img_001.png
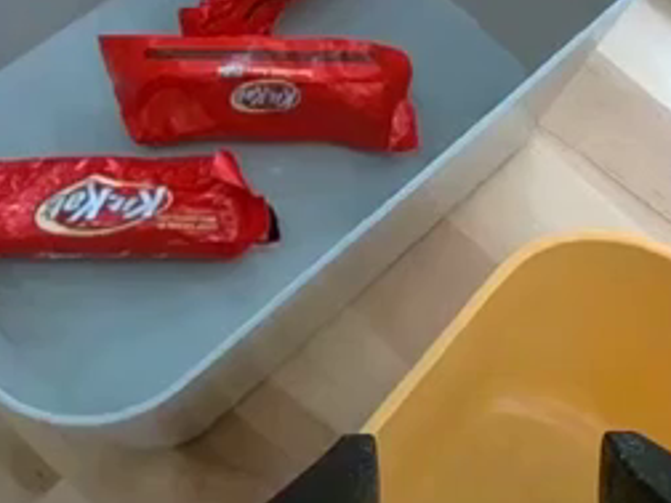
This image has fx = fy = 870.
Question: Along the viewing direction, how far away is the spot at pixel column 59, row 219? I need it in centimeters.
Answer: 24.1

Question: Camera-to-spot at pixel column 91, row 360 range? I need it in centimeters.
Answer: 24.3

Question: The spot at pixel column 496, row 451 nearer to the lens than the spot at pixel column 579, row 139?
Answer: yes

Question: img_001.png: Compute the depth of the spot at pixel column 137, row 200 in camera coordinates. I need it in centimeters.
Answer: 24.6

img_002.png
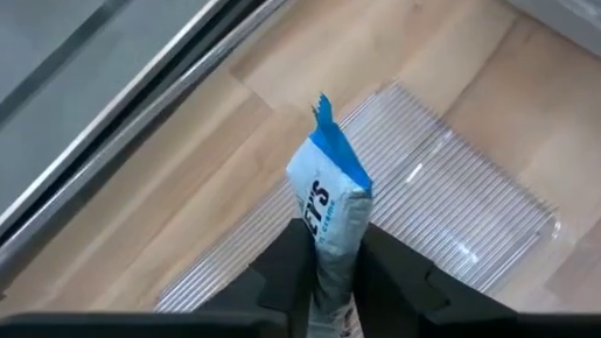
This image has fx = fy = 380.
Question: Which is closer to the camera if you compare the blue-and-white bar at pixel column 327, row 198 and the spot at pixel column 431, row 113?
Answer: blue-and-white bar at pixel column 327, row 198

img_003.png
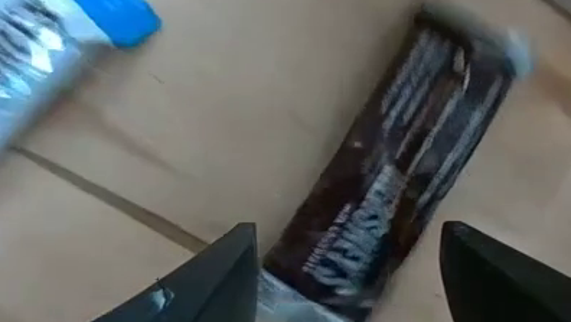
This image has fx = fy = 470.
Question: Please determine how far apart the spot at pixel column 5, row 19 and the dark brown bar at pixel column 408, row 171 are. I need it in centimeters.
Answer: 9.3

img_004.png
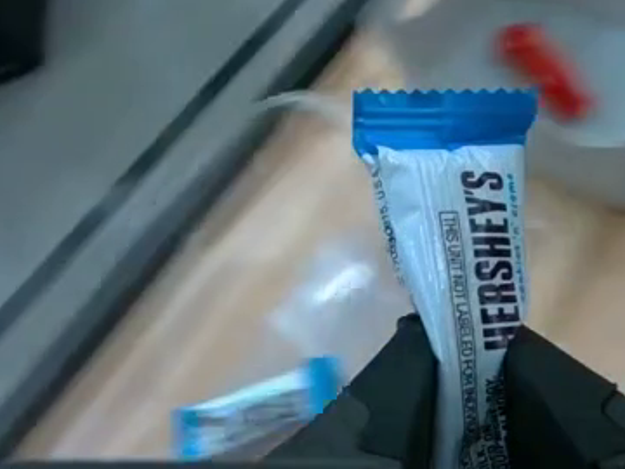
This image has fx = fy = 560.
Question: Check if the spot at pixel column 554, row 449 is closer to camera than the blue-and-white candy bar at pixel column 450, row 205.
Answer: yes

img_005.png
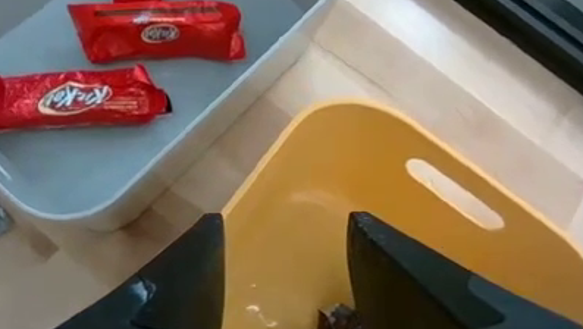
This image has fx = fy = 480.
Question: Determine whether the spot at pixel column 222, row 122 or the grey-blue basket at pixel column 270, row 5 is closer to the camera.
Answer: spot at pixel column 222, row 122

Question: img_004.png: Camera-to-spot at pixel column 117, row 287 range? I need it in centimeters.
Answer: 39.2

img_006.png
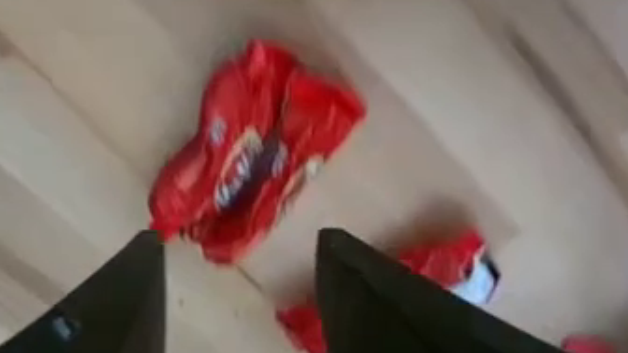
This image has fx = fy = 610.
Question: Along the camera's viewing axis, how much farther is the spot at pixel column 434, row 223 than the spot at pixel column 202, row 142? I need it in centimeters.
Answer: 3.7

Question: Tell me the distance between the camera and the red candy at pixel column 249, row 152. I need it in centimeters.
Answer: 21.2

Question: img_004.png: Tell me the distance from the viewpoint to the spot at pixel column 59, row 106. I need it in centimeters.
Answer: 209.9

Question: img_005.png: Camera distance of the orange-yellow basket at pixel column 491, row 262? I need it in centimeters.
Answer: 22.0

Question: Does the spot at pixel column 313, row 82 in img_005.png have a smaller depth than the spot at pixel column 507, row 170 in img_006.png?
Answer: no

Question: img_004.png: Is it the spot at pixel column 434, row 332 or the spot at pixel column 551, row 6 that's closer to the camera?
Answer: spot at pixel column 434, row 332

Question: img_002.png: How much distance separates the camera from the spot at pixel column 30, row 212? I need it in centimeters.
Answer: 23.4

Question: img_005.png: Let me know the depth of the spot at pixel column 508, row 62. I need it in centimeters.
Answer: 31.3

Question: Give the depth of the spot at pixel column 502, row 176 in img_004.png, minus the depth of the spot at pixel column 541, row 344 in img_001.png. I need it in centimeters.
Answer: -13.0

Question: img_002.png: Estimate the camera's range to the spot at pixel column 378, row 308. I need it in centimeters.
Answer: 7.9

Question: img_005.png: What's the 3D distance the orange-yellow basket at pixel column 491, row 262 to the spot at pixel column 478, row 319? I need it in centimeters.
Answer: 17.1

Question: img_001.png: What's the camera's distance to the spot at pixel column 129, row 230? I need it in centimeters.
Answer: 24.2

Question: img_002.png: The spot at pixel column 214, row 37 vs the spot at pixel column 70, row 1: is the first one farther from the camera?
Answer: no

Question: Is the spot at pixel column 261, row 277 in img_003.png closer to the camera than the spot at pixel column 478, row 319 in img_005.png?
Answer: no

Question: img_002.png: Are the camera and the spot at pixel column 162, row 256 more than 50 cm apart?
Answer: no

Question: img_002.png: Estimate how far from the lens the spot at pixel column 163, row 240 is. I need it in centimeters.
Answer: 23.0

